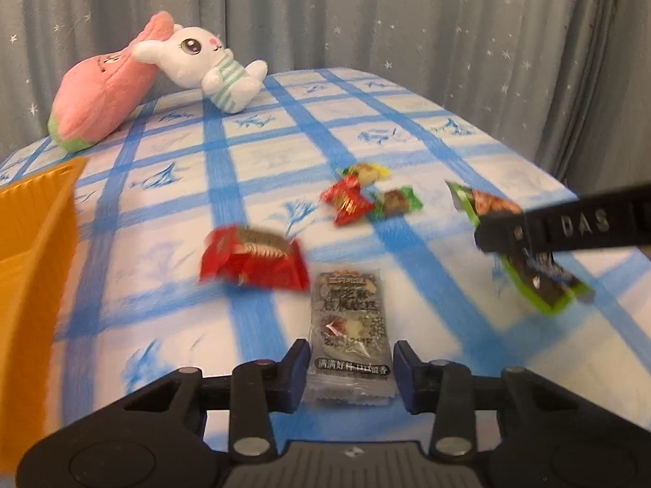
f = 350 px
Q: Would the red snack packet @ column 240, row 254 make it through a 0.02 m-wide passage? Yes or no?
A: no
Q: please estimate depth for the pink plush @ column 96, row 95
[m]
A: 0.320 m
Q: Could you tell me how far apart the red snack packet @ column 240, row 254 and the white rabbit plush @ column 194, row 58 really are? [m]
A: 0.332 m
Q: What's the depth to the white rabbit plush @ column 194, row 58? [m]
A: 0.350 m
